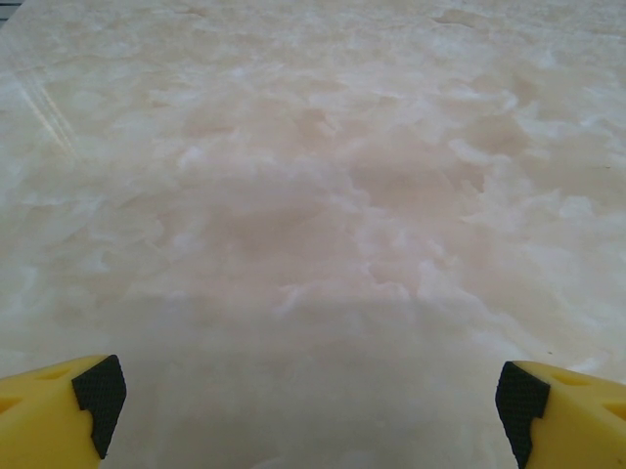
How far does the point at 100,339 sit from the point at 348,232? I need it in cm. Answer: 11.6 cm.
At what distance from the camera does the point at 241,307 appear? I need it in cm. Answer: 16.2 cm.
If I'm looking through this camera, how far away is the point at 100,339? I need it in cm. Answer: 15.4 cm.
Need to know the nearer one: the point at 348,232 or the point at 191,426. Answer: The point at 191,426.
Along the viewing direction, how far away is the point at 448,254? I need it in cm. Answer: 17.8 cm.
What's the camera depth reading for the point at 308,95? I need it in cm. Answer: 24.8 cm.
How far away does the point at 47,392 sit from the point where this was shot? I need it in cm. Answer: 7.1 cm.
